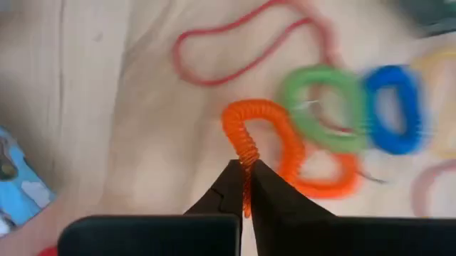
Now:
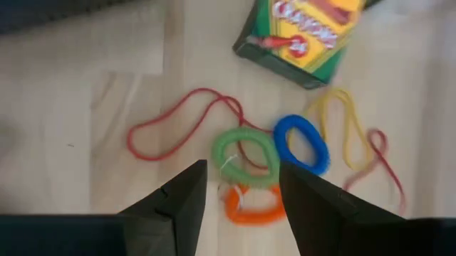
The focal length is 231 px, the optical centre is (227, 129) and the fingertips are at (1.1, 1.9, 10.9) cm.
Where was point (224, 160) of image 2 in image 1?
[296, 104]
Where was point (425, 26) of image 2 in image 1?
out of view
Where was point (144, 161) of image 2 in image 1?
[191, 84]
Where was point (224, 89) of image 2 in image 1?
[314, 8]
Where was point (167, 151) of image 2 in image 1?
[223, 77]
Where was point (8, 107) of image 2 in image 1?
out of view
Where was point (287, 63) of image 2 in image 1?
out of view
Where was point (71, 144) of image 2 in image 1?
[99, 38]
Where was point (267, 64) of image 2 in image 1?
out of view
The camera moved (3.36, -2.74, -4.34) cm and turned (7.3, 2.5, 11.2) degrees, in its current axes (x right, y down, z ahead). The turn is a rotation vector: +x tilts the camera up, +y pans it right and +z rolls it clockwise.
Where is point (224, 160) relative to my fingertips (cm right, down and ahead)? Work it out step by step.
Same point in image 1: (296, 104)
Lens distortion: small
With the camera's turn undone = (296, 104) rotated by (-7.3, -2.5, -11.2) degrees = (281, 122)
Parallax in x = 281 - 224 = 57 px
Pixels from centre = 281 - 227 = 54 px
Depth = (focal length * move right - pixels from centre * move ahead) / parallax = (231 * 3.36 - 54 * (-4.34)) / 57 = (776.16 - (-234.36)) / 57 = 1010.52 / 57 = 17.7 cm
Right of the camera = (x - centre x) * depth / focal length = (224 - 227) * 17.7 / 231 = -0.2 cm
Down from the camera = (y - centre y) * depth / focal length = (160 - 129) * 17.7 / 231 = 2.4 cm
Offset = (right, down, depth) - fingertips = (-0.2, 2.4, 17.7) - (1.1, 1.9, 10.9) = (-1.3, 0.5, 6.8) cm
If I closed now, would that point be between the fingertips? no
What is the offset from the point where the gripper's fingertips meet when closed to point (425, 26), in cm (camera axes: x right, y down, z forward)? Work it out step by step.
Same point in image 1: out of view, so can't triangulate
Estimated depth ≈ 22.8 cm
Right of the camera ≈ 19.7 cm
Down from the camera ≈ -10.3 cm
Offset = (right, down, depth) - fingertips = (19.7, -10.3, 22.8) - (1.1, 1.9, 10.9) = (18.6, -12.2, 11.9) cm
If I closed now, would that point be between the fingertips? no
